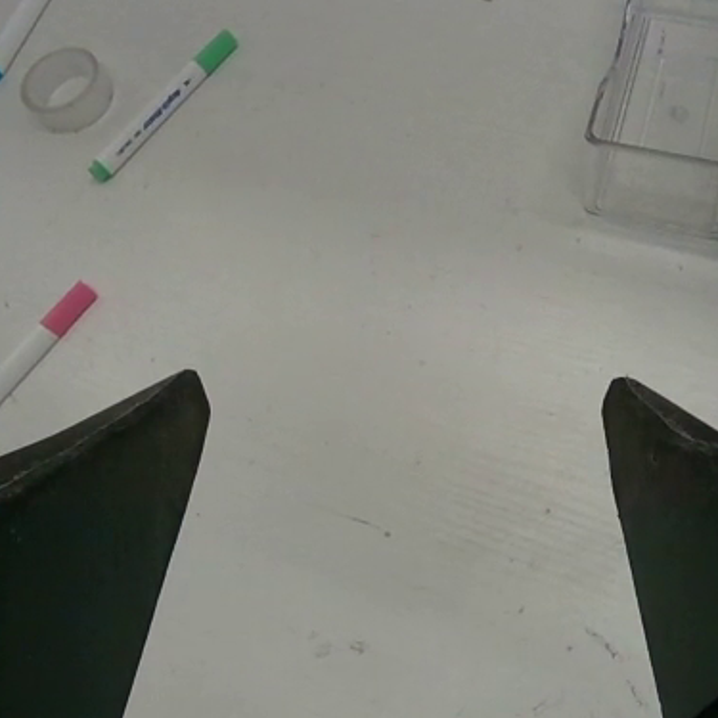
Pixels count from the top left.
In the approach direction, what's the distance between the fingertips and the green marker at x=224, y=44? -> 34.1 centimeters in the pointing direction.
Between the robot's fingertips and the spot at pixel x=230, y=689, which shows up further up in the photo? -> The robot's fingertips are further up in the photo.
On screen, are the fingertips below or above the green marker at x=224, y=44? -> The fingertips appear below the green marker at x=224, y=44 in the image.
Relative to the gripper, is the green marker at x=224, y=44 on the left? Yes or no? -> yes
